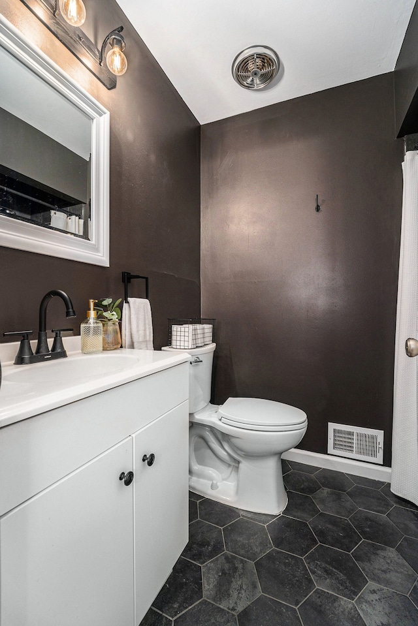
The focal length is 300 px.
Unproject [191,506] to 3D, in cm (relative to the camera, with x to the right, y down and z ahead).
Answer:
(-9, 98, 150)

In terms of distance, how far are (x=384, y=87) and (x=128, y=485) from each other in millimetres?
2444

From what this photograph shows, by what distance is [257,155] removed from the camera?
2.12m

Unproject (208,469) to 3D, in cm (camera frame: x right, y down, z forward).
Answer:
(-1, 88, 167)

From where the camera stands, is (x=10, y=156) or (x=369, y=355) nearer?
(x=10, y=156)

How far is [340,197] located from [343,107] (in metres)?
0.58

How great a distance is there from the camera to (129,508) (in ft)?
2.60

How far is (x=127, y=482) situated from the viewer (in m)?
0.77

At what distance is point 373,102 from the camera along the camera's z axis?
71.7 inches

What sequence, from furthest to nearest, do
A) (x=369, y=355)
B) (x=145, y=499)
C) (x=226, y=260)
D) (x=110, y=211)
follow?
(x=226, y=260), (x=369, y=355), (x=110, y=211), (x=145, y=499)

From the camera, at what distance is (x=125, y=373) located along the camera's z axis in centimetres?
78

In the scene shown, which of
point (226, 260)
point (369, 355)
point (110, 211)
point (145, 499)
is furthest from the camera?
point (226, 260)

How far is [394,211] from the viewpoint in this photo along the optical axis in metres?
1.77

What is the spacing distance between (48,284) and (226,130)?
6.07 ft

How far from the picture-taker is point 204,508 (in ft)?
4.87

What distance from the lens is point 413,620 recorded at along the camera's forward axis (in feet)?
3.05

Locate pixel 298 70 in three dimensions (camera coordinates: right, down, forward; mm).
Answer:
(540, -1467, 1796)

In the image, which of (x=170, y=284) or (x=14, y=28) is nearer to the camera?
(x=14, y=28)

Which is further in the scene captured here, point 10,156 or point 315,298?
point 315,298

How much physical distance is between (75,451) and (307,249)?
1.77 m

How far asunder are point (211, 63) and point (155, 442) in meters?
2.08

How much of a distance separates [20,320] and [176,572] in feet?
3.49

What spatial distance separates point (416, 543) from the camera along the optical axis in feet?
4.11
